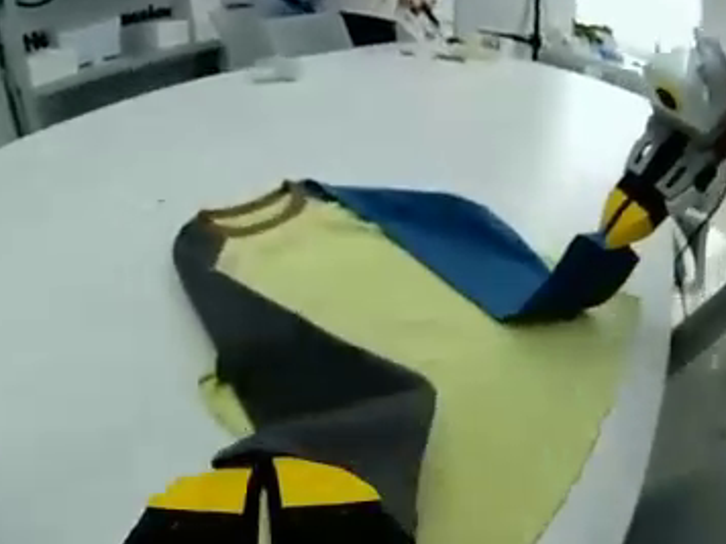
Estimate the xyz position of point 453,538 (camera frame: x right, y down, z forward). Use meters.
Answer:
(0.062, 0.156, 0.220)

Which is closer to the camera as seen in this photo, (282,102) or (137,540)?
(137,540)

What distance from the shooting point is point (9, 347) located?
286 millimetres

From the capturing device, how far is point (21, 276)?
0.364m

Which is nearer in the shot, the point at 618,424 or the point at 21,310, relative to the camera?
the point at 618,424

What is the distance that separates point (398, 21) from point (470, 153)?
1.385 metres

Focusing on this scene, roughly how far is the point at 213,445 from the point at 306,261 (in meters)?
0.207

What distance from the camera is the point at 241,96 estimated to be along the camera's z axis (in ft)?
3.024

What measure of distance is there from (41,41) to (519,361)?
9.034ft

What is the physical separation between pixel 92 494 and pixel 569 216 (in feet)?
1.970

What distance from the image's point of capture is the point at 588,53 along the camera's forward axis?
2.834m

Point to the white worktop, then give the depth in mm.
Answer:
(19,367), 273 mm

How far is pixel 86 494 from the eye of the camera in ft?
0.682

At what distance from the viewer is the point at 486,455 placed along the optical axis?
0.268 m

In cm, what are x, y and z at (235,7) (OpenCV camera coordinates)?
(-79.0, -183.0, 248.4)

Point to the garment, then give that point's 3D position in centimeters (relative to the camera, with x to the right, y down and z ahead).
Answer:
[468,367], at (8.4, 7.4, 32.9)

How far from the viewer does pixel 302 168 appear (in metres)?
0.598

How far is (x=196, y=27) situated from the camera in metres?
2.069
